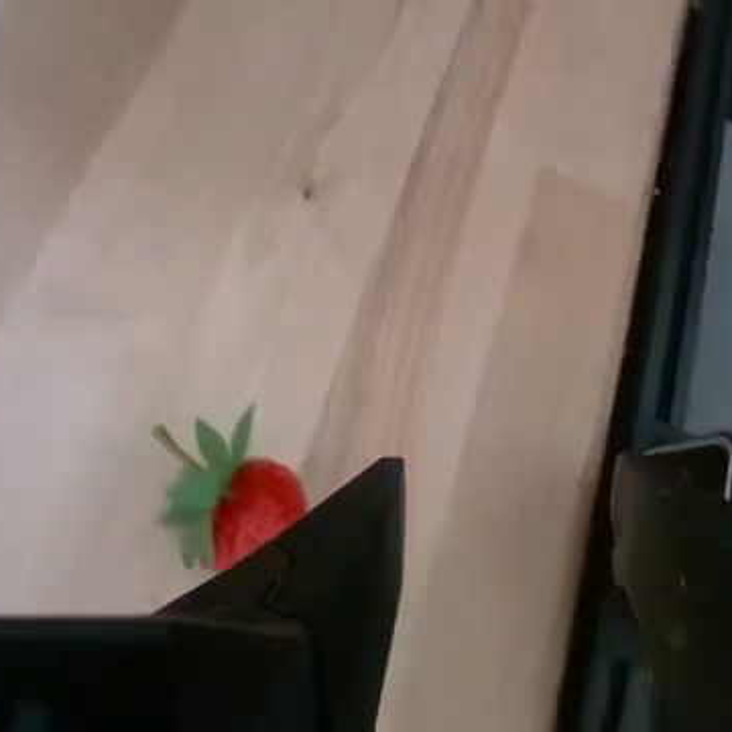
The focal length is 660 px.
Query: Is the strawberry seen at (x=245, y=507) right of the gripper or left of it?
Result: Left, no doubt.
